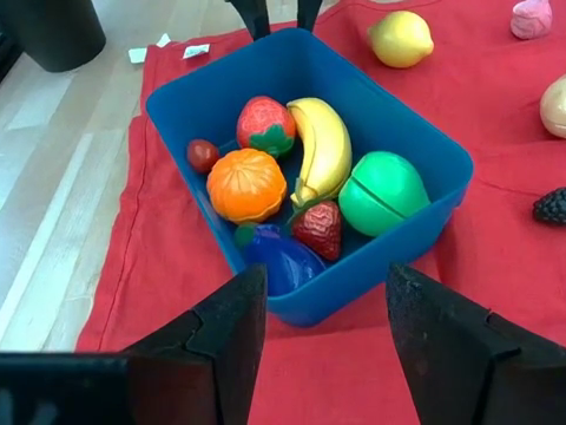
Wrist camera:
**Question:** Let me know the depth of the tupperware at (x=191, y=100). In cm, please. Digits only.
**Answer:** 27.9

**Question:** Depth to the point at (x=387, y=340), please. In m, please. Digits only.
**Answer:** 0.203

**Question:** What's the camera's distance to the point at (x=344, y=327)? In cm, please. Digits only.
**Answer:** 21.2

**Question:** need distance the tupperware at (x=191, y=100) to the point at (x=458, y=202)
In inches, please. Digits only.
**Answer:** 7.7

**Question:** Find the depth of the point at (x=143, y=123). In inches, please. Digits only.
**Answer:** 14.0

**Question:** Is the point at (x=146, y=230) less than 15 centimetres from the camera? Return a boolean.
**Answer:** false

